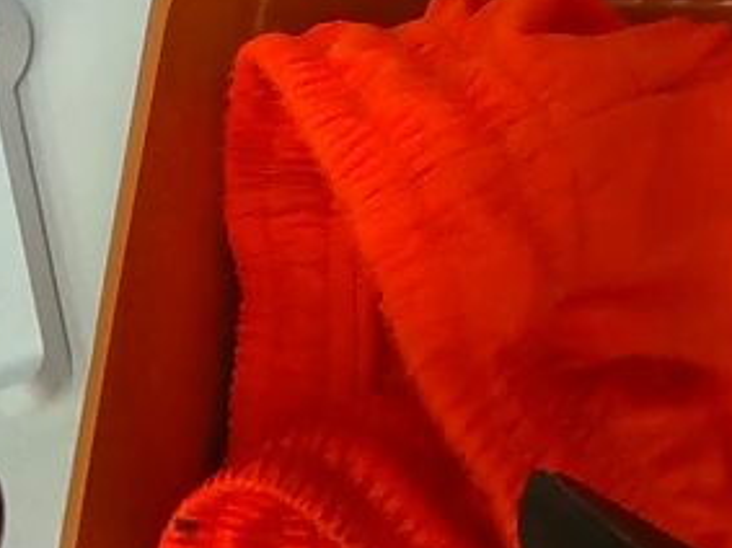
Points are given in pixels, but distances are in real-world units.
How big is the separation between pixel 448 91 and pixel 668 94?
61 mm

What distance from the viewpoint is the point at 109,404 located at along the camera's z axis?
272 mm

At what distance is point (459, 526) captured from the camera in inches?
10.46

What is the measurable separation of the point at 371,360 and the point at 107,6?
10.70 inches

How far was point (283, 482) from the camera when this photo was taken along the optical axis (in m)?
0.264

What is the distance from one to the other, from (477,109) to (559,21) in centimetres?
5.0

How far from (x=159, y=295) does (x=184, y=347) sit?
2.5 centimetres

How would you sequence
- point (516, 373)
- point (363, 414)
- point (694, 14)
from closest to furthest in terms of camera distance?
point (516, 373) → point (363, 414) → point (694, 14)

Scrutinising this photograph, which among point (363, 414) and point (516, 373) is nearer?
point (516, 373)

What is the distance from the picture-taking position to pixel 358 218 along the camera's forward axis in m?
0.266

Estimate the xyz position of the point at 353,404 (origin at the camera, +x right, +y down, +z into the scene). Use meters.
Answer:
(-0.004, 0.039, 0.297)

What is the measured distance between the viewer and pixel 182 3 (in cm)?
29.4

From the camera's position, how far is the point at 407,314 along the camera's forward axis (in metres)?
0.265

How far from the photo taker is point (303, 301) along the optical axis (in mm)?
309

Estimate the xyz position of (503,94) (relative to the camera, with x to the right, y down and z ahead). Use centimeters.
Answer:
(3.5, -4.6, 27.5)

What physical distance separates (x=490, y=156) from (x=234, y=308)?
114mm

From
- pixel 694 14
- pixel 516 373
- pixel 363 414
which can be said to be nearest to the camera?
pixel 516 373

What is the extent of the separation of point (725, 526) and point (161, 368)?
0.162 metres

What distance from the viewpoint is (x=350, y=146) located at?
27.1 centimetres

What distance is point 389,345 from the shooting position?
1.001 feet

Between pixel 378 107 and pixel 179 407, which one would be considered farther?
pixel 179 407

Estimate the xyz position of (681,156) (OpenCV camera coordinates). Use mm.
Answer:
(83, -31, 282)
